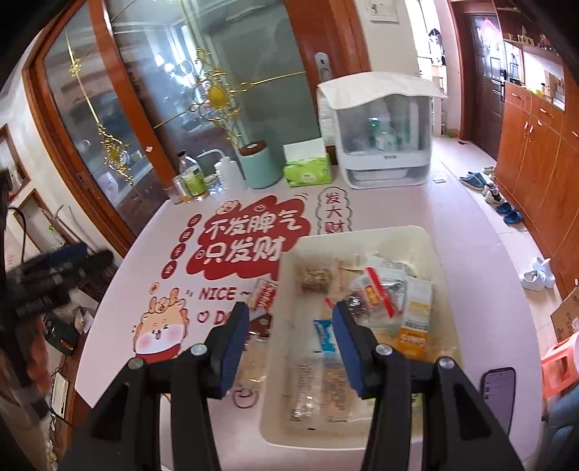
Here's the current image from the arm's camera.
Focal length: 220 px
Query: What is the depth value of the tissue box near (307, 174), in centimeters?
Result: 60.4 centimeters.
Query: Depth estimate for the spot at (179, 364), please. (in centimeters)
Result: 6.5 centimeters.
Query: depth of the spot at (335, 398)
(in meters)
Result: 0.229 meters.
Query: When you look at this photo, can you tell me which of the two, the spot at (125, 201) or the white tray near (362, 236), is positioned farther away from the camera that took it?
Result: The spot at (125, 201).
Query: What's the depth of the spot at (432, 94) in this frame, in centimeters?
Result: 32.6 centimeters.
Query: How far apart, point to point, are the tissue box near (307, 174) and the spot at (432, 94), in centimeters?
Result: 40.9 centimeters.
